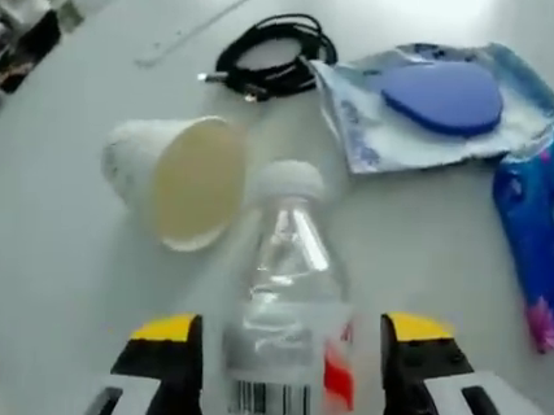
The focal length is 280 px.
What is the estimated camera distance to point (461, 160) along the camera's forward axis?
0.151m

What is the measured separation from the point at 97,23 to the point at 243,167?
2.110 ft

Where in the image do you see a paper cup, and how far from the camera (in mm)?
(179,174), 122 mm

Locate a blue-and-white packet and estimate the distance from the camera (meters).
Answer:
(380, 123), 0.166 meters

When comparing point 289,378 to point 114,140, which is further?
point 114,140

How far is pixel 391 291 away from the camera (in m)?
0.132

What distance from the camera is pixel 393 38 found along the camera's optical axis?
0.688ft

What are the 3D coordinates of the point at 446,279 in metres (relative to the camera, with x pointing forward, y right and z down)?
(0.127, 0.093, 0.040)

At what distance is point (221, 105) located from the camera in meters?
0.209

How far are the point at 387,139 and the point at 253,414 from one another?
0.161 meters

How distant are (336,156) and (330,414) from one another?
0.143 metres

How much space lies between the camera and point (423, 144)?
15.2 centimetres

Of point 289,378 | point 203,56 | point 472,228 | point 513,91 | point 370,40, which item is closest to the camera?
point 289,378

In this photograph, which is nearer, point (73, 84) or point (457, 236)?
point (457, 236)

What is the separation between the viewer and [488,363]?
10.1 cm

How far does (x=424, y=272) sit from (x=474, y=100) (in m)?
0.134

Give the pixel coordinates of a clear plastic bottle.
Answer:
[288, 350]

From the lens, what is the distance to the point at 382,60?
0.614 ft

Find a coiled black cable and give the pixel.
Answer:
(274, 55)

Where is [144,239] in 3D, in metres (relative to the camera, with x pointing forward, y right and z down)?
(0.174, -0.091, 0.022)

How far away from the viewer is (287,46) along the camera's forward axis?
0.746 feet
